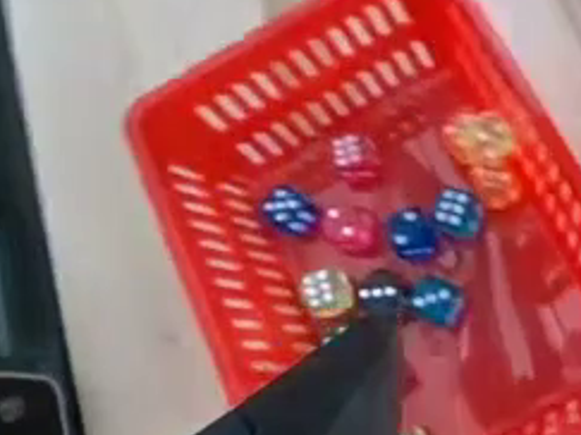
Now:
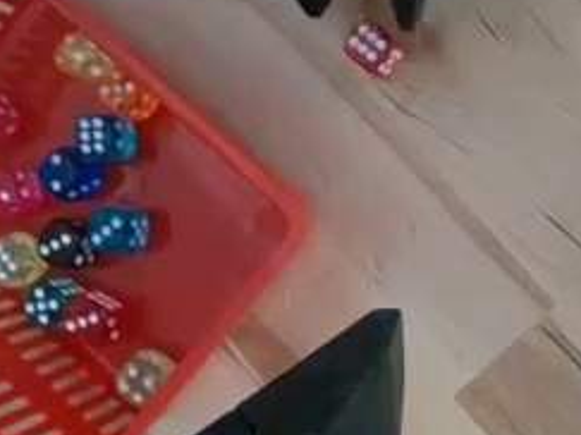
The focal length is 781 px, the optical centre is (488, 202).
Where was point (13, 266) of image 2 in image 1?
[328, 297]
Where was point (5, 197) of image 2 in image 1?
[347, 232]
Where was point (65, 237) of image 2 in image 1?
[389, 290]
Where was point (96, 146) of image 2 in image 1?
[452, 218]
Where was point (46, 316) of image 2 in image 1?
hidden
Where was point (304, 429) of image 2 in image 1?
on the gripper
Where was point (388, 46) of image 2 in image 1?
out of view
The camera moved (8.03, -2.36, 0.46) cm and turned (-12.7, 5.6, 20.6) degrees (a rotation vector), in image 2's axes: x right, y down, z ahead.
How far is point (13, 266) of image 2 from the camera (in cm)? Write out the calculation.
In image 1: (328, 297)
Lens distortion: too large to triangulate
Depth ≈ 24.9 cm
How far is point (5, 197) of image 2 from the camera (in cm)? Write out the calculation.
In image 1: (347, 232)
Lens distortion: too large to triangulate
Depth ≈ 25.1 cm
